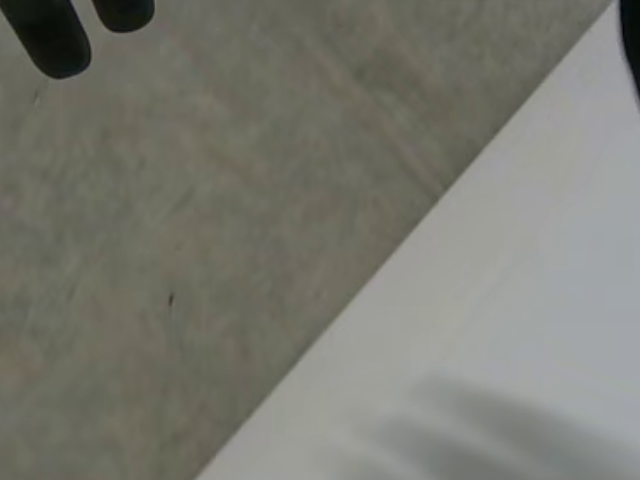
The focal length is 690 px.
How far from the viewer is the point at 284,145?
0.524 meters

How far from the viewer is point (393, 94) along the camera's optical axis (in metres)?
0.555

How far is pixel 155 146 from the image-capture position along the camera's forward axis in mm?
491

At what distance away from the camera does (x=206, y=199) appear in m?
0.504

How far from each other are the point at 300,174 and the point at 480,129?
16.8cm

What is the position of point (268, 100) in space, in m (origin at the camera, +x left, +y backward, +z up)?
(0.039, -0.520, 0.107)

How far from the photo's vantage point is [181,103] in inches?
19.57

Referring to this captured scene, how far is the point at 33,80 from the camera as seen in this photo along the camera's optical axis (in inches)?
18.27

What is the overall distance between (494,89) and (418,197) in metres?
0.122

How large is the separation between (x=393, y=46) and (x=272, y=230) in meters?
0.183

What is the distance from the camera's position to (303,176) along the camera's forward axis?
52.9 centimetres

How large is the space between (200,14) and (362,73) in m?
0.134

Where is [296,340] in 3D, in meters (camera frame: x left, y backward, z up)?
(0.018, -0.527, -0.077)

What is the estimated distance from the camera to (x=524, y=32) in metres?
0.599

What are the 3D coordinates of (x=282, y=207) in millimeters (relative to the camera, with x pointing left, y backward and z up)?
(28, -524, 25)

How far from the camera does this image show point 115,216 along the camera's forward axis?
48.2cm

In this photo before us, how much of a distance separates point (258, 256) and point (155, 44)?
172mm

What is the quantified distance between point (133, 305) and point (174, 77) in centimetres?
16.7
